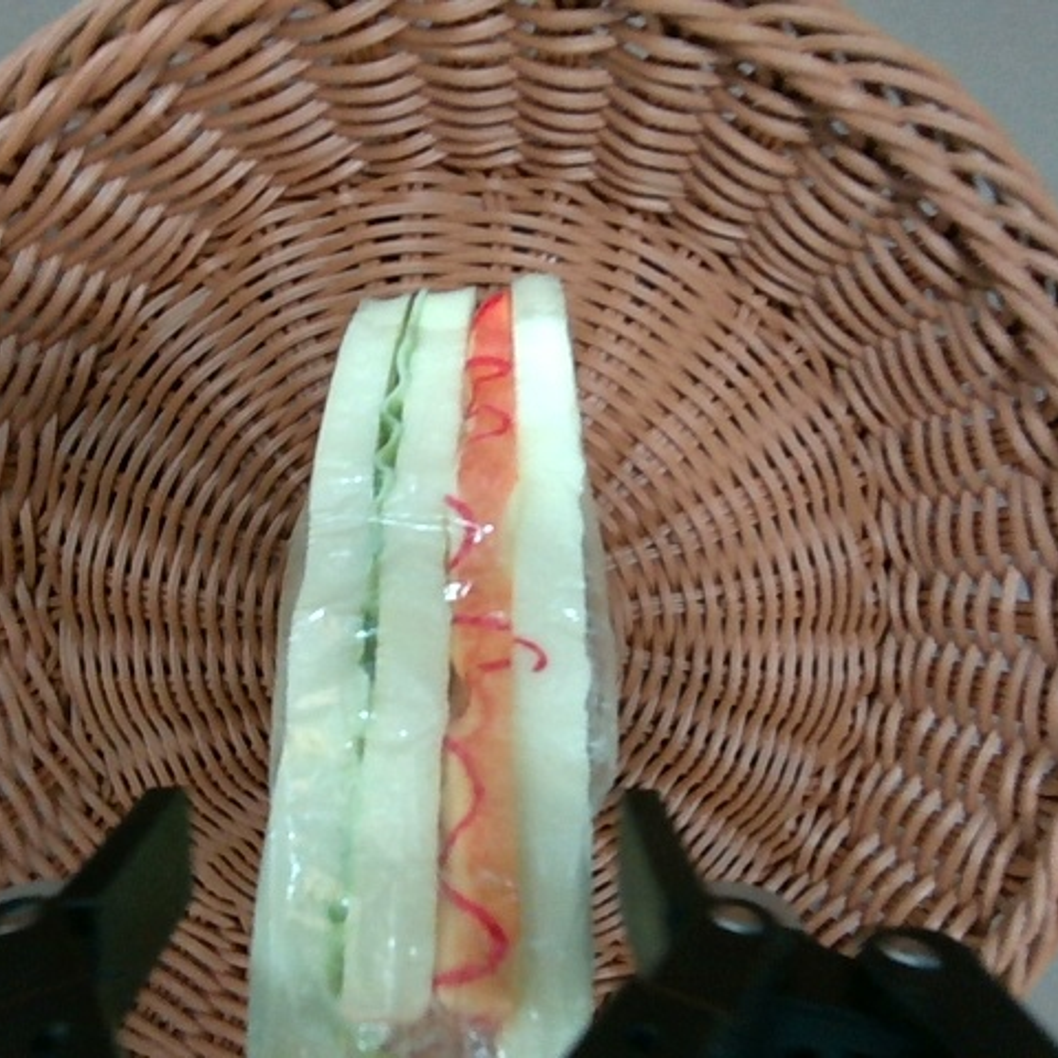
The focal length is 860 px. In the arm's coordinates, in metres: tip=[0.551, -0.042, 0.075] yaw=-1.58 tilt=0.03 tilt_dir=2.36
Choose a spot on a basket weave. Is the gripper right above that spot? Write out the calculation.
Basket weave: at (821, 439)
Going straight down, the gripper lands at: (409, 814)
Offset right in the picture ≈ 0.096 m
Offset up in the picture ≈ 0.066 m
Picture right, in the arm's axes = (cos(yaw), sin(yaw)) = (cos(-1.58), sin(-1.58)) = (-0.009, -1.000)
Picture up, in the arm's axes = (-sin(yaw), cos(yaw)) = (1.000, -0.009)
Move = offset right × picture right + offset up × picture up = 0.096 × (-0.009, -1.000) + 0.066 × (1.000, -0.009) = (0.065, -0.097) m
Goal = tip + move = (0.551, -0.042) + (0.065, -0.097) = (0.616, -0.139) m
Length of the move = √(0.065² + (-0.097)²) = 0.117 m
Lined up (within 0.02 m)? 0.117 ≥ 0.02, so no
